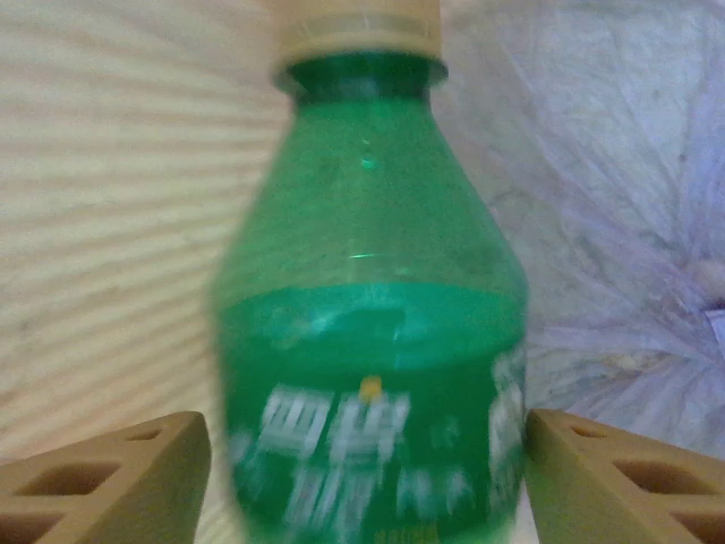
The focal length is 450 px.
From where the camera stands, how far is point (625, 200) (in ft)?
0.44

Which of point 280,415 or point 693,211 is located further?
point 693,211

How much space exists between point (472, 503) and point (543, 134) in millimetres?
111

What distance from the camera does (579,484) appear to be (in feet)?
0.23

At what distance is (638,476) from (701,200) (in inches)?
3.67

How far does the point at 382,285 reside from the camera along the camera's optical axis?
0.229 feet

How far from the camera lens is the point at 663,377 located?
0.14 meters

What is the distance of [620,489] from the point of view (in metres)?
0.06

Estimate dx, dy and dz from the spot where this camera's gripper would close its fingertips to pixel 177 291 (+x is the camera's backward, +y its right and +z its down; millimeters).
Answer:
(-112, -87, -25)

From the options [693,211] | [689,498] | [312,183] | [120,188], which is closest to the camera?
[689,498]

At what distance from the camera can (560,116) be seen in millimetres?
135

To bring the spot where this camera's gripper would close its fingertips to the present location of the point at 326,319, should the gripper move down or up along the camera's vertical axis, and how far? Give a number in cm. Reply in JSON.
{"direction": "up", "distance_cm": 2.7}

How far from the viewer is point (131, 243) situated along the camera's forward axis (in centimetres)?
19.8

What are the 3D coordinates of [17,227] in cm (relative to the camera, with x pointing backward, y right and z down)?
(-18.1, -14.2, -1.8)

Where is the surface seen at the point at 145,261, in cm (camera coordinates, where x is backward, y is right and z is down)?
(-20.0, -9.8, -0.4)

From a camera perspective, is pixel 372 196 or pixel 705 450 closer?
pixel 372 196

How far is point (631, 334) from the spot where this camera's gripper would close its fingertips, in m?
0.10

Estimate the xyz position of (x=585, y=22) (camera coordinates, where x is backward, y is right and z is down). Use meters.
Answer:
(-0.125, 0.063, -0.071)

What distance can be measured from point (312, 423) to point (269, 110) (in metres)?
0.14

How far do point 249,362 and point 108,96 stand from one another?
0.17 m

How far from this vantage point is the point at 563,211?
0.14 m

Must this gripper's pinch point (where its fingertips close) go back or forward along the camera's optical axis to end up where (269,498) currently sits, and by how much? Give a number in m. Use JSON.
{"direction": "back", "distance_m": 0.020}

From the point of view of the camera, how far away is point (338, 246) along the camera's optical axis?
73 mm

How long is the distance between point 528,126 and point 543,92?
1.0cm

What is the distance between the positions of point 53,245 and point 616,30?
21.8 centimetres

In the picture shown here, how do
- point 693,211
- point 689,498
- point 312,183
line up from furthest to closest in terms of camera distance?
point 693,211
point 312,183
point 689,498

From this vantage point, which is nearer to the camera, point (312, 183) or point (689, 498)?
point (689, 498)
